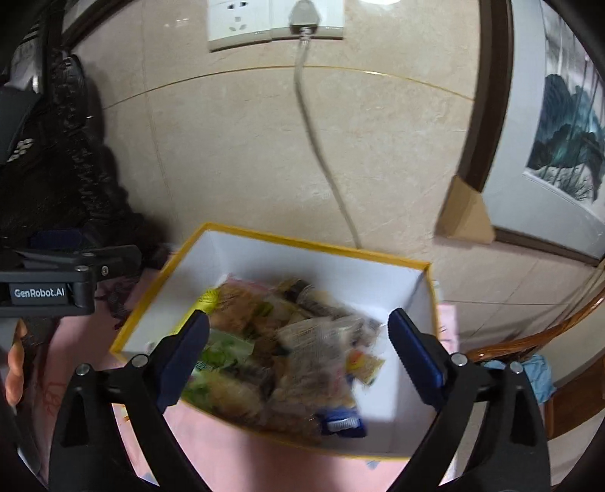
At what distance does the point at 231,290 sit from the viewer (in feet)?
1.059

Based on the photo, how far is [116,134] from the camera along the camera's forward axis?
11.93 inches

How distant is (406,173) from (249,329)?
0.299 metres

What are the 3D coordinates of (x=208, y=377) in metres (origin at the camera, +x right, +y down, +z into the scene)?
(-0.099, 0.141, 0.210)

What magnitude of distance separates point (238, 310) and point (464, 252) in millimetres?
396

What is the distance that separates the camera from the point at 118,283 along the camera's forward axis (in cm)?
37.1

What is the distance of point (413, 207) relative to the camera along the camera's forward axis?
318 millimetres

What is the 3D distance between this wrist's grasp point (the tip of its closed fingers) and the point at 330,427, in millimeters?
166

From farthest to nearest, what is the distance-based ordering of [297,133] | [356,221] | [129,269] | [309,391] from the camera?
[356,221]
[297,133]
[309,391]
[129,269]

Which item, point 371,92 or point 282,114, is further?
point 282,114

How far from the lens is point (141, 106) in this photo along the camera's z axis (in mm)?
266

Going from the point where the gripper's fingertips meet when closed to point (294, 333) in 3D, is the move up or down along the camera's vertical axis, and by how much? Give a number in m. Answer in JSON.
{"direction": "down", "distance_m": 0.049}

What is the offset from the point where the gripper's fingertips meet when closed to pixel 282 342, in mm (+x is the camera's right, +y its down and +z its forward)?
(-19, 58, 90)

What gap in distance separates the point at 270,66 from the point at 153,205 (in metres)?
0.354

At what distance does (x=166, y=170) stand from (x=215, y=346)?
0.306 metres

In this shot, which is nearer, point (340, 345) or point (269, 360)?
point (340, 345)

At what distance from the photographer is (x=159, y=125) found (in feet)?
0.949

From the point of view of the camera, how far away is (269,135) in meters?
0.286

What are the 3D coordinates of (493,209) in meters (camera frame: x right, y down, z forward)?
(0.279, -0.054, 0.247)

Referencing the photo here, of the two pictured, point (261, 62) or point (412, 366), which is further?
point (261, 62)

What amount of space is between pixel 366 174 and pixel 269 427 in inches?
12.86

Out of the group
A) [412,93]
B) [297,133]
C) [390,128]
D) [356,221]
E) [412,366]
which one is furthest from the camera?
[356,221]

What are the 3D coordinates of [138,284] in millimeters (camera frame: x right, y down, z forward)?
(-321, 72, 378)

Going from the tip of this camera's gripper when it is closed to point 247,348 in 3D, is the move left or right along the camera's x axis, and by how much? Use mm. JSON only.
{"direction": "left", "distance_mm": 59}

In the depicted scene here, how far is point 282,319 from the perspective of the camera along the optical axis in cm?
30.3

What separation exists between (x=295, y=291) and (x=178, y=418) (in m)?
0.244

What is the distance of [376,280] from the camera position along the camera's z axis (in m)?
0.305
